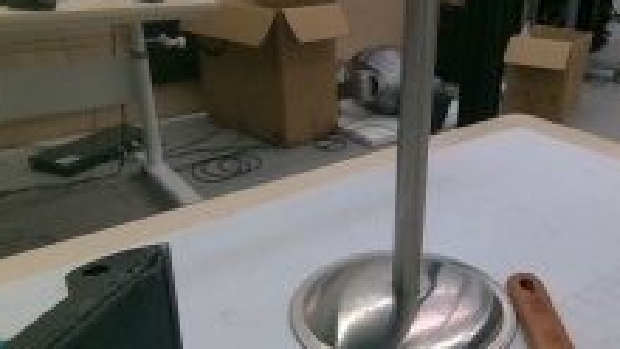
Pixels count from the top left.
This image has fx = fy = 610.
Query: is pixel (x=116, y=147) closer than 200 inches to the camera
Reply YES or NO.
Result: YES.
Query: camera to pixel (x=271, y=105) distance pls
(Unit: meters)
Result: ~2.46 meters.
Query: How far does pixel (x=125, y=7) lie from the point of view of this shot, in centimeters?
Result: ~159 centimeters.
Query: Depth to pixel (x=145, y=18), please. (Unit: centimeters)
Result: ~160 centimeters.
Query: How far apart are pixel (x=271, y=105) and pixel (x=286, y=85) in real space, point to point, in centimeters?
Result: ~11 centimeters.
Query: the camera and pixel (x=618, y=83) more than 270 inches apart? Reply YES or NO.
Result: NO.
